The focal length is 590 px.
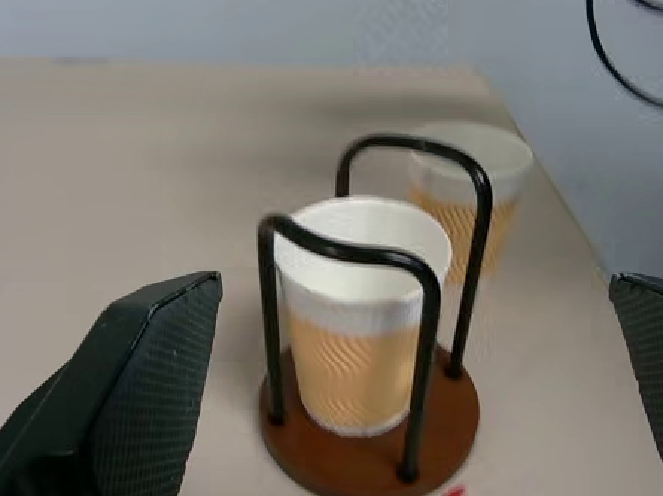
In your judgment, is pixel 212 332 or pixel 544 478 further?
pixel 544 478

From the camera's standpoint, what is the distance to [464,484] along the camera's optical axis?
0.256 metres

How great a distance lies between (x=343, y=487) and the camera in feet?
0.807

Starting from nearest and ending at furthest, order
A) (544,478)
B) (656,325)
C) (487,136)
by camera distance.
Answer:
1. (656,325)
2. (544,478)
3. (487,136)

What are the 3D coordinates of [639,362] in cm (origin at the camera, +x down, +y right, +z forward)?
(1.9, 5.0, 9.2)

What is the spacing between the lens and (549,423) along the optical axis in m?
0.280

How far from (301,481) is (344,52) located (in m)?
0.692

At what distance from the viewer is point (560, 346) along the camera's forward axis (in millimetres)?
322

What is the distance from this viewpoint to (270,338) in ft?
0.794

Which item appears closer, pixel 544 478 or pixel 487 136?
pixel 544 478

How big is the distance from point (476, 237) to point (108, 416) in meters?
0.209

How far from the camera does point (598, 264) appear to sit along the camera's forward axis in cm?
38.5

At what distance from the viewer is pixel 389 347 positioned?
0.225 metres

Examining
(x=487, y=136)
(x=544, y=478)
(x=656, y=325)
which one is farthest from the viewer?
(x=487, y=136)

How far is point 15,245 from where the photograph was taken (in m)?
0.404

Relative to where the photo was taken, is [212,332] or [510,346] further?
[510,346]

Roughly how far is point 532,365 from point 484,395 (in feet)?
0.116

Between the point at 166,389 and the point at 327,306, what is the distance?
13.5 centimetres

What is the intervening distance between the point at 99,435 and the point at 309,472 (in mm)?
206

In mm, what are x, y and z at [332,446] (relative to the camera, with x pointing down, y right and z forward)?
(89, 1, 263)

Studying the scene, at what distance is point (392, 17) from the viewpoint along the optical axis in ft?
2.610

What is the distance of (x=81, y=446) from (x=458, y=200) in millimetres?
283

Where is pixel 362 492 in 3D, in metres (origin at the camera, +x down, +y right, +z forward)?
(0.102, 0.013, 0.244)
